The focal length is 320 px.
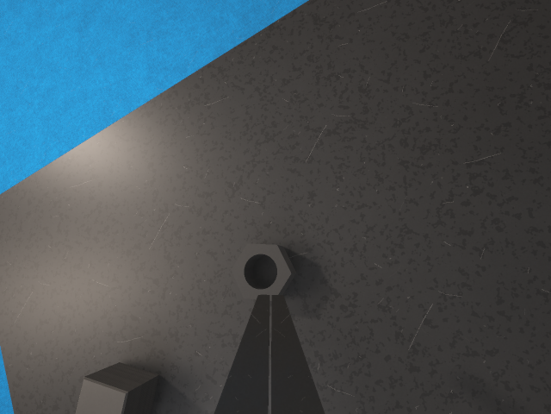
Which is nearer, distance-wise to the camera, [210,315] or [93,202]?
[210,315]

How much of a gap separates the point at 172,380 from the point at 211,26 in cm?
120.2

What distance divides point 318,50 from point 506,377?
0.27 m

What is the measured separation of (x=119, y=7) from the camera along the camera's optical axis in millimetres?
1271

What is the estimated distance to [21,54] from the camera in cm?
135.9

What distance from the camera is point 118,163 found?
0.971ft

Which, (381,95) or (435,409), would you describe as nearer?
(435,409)

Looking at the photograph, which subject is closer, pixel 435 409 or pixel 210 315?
pixel 435 409

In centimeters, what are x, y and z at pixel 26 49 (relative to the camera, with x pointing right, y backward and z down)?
(-105.9, -135.7, -66.7)

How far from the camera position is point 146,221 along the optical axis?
27.8cm

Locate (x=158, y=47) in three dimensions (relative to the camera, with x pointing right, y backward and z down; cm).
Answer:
(-43.4, -118.8, -59.4)

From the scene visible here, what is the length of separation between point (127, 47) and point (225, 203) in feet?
4.11

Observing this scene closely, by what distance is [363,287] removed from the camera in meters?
0.23

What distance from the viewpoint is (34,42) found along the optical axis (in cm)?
135.2

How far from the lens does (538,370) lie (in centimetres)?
19.4

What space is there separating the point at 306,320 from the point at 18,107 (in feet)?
5.24

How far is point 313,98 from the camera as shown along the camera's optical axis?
0.26 metres

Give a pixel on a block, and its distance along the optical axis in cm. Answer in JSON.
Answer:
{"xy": [118, 391], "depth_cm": 21.7}
